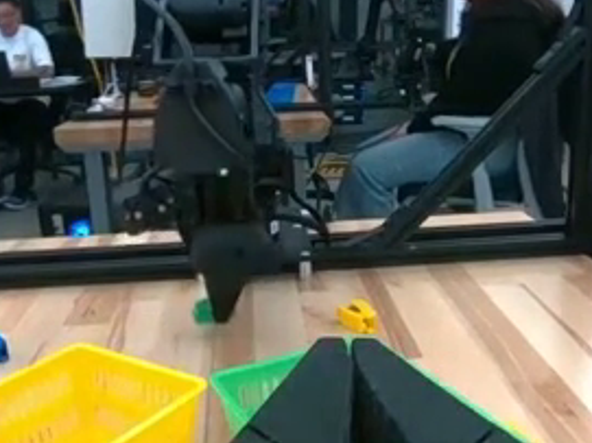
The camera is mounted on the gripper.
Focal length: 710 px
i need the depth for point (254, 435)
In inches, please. 2.8
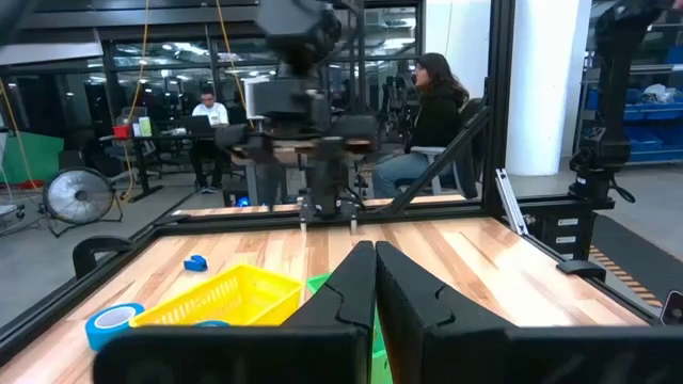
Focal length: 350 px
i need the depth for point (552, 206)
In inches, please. 30.2
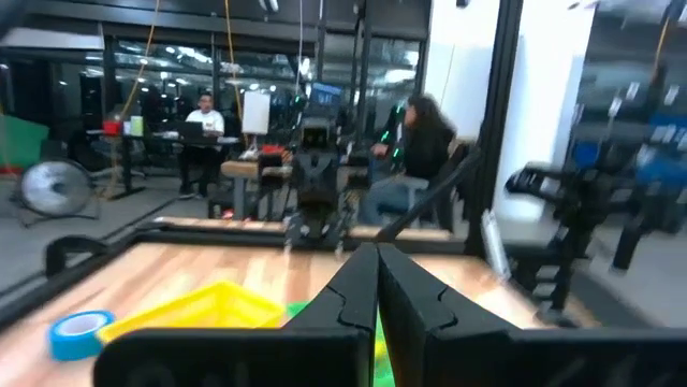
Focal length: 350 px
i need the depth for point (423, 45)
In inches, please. 155.5
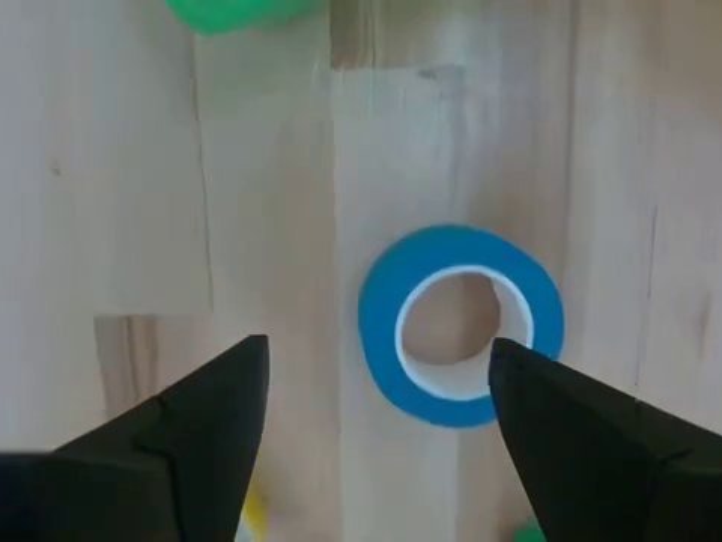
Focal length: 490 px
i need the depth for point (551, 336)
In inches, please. 6.0
